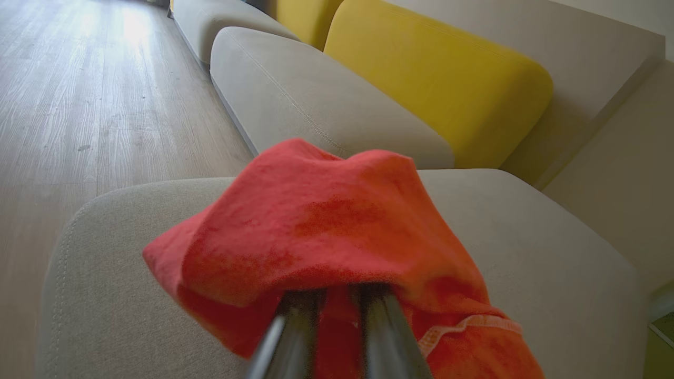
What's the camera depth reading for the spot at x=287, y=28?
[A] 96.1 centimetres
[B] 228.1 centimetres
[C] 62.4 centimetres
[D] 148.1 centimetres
[D] 148.1 centimetres
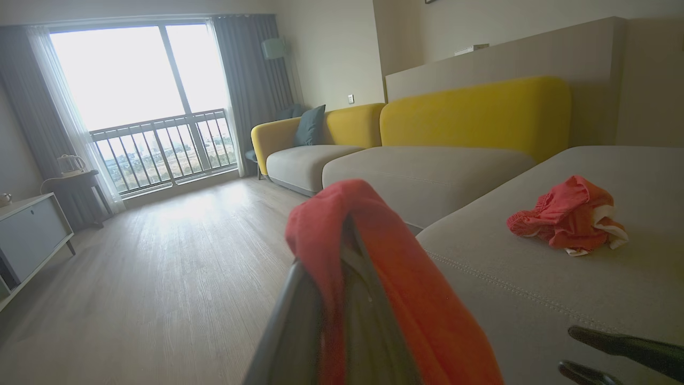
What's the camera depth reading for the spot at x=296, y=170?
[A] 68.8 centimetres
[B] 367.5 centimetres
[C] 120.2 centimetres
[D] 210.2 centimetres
[D] 210.2 centimetres
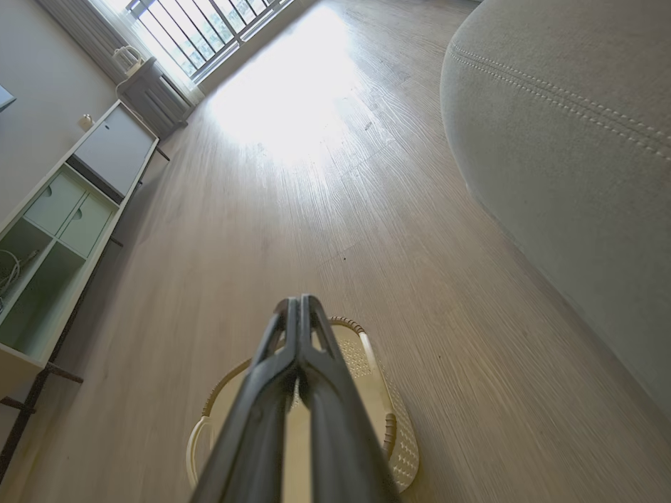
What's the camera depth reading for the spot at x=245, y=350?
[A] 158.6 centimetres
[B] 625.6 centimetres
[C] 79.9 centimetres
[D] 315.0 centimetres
[C] 79.9 centimetres
